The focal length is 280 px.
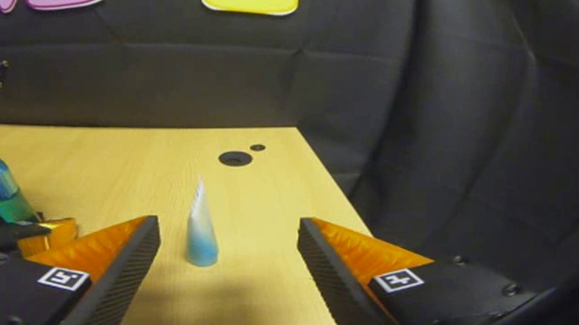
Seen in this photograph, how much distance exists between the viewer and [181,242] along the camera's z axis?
0.239m

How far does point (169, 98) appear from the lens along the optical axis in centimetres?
46.3

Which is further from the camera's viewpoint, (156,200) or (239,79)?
(239,79)

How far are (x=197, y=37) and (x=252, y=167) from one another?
262 millimetres

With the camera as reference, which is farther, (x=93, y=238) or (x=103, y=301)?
(x=93, y=238)

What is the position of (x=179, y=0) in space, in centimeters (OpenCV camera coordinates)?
(-16.1, -29.3, 33.7)

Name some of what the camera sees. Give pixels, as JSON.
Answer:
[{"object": "blue bottle", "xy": [4, 191]}]

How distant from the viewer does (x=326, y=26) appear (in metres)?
0.449

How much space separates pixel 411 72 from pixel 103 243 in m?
0.667

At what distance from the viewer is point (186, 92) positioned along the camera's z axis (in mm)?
466

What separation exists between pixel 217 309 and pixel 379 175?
2.014 feet

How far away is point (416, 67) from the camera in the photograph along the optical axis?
55.5 centimetres

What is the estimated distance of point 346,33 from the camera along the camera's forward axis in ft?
1.539

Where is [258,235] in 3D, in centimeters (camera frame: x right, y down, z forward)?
(-2.7, 8.4, 26.5)

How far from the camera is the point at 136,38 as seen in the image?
35.9cm

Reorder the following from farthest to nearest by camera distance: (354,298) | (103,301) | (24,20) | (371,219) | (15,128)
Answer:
(371,219), (15,128), (24,20), (354,298), (103,301)

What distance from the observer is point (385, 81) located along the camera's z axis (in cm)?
57.7

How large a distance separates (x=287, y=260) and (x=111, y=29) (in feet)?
1.517
